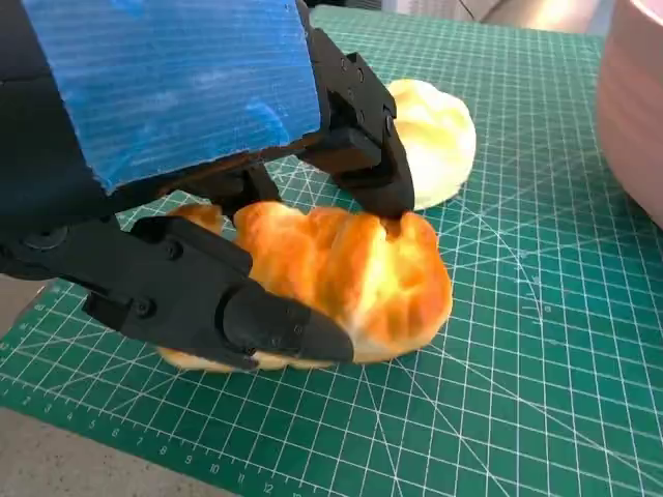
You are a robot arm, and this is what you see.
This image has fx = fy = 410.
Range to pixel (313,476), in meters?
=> Approximately 0.131 meters.
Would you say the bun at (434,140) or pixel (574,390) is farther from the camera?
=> The bun at (434,140) is the more distant one.
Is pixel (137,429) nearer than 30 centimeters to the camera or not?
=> yes
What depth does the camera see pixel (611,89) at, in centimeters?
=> Approximately 17.4 centimeters.
